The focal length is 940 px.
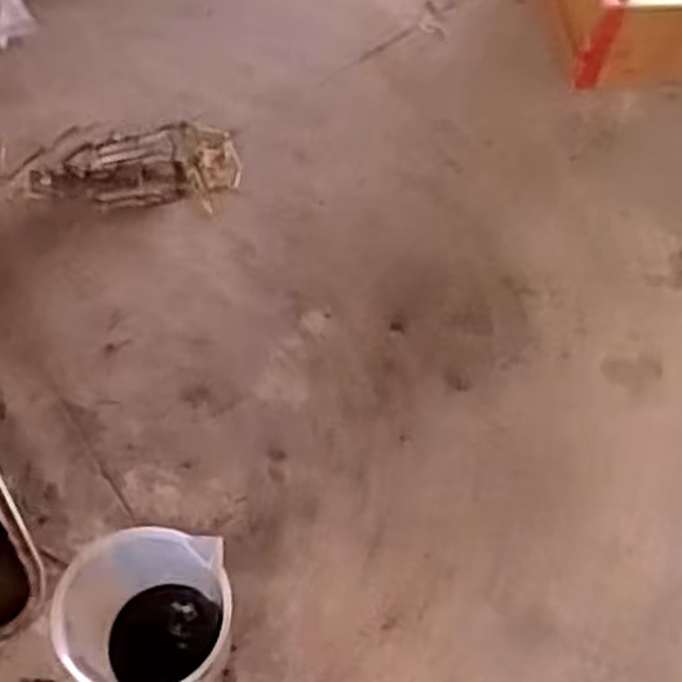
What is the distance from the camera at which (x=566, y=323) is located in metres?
1.48

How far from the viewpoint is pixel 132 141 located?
156.2cm

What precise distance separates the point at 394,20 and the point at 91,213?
0.66 meters

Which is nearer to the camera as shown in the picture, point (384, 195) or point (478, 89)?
point (384, 195)

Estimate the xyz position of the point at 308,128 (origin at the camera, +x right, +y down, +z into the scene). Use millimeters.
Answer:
(-55, -347, 1622)

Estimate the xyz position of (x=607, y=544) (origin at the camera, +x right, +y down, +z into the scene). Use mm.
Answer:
(383, 293, 1329)

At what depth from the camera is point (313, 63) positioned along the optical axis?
1691 millimetres

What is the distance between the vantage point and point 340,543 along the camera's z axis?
4.251 ft

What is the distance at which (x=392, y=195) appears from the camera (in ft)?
5.09

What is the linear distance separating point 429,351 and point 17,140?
73.4 cm

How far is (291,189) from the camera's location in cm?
155.4

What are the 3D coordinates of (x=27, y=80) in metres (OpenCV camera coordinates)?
(-0.510, -0.418, 1.601)

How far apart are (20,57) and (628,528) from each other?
123.5 centimetres

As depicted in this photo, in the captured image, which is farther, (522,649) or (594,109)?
(594,109)

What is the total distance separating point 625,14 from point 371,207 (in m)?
0.51

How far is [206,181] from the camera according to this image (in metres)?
1.54

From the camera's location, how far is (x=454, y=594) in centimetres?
126.9

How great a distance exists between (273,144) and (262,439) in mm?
523

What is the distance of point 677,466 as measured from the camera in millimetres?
1399

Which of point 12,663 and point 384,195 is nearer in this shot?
point 12,663

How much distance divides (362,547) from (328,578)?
6.4 cm

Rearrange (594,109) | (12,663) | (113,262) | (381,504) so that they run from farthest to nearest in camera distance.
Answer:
(594,109), (113,262), (381,504), (12,663)

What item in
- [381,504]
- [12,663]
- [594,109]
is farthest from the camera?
[594,109]
